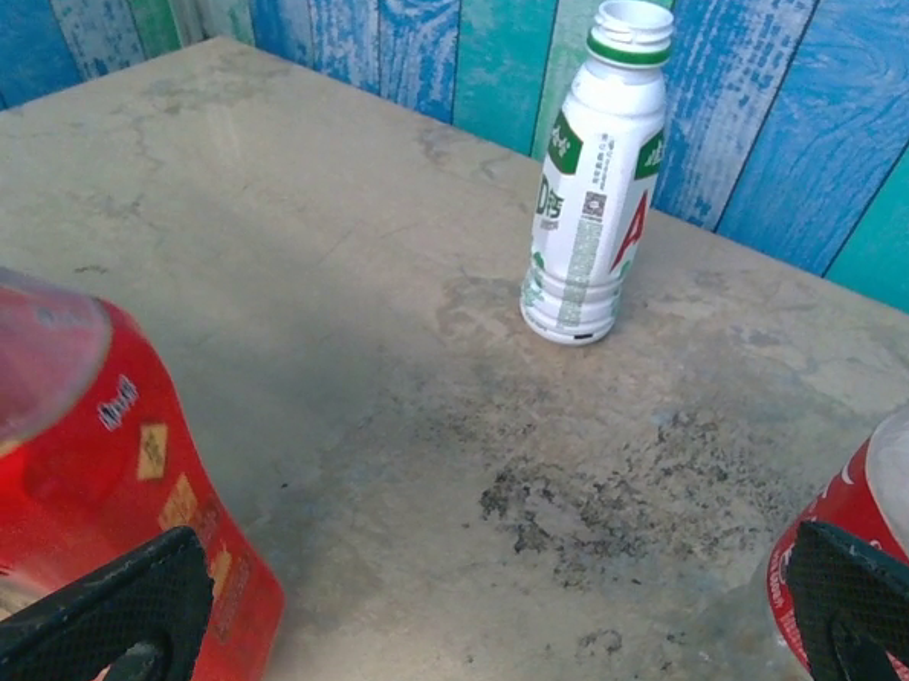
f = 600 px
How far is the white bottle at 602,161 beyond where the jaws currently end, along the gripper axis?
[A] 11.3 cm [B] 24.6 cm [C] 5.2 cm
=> [B]
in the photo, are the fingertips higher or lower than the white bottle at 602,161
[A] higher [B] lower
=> [B]
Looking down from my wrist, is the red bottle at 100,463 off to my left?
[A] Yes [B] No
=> [A]
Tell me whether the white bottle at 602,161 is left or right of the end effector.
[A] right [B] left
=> [A]
